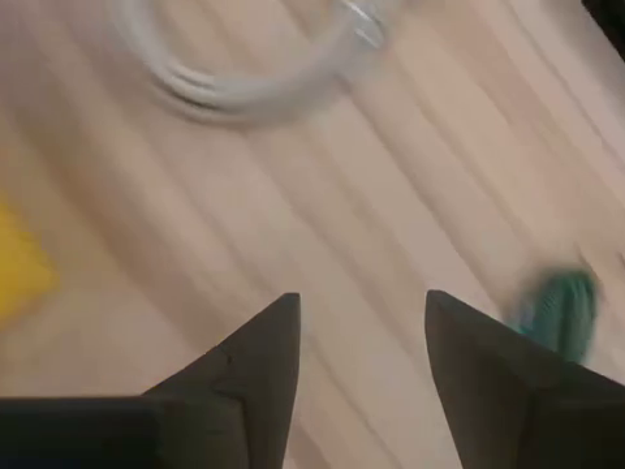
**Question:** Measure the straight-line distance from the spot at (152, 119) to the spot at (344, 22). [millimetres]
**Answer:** Roughly 106 mm in a straight line.

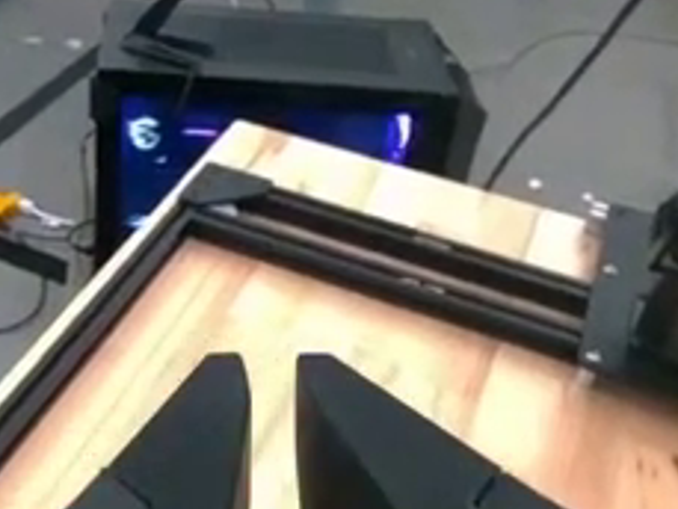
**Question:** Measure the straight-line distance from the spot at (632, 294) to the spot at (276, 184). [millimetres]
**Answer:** Roughly 295 mm in a straight line.

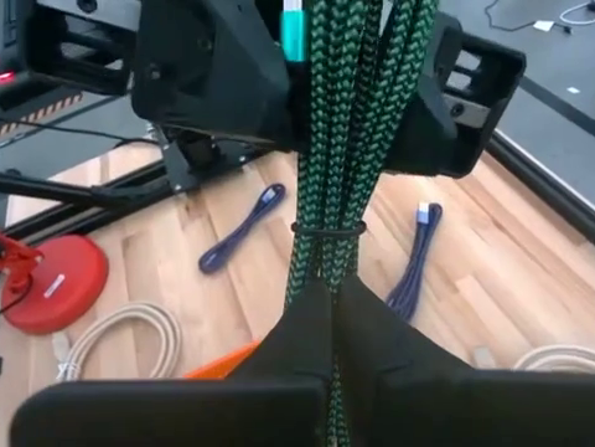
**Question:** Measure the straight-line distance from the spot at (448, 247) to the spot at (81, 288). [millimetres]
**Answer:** Roughly 470 mm in a straight line.

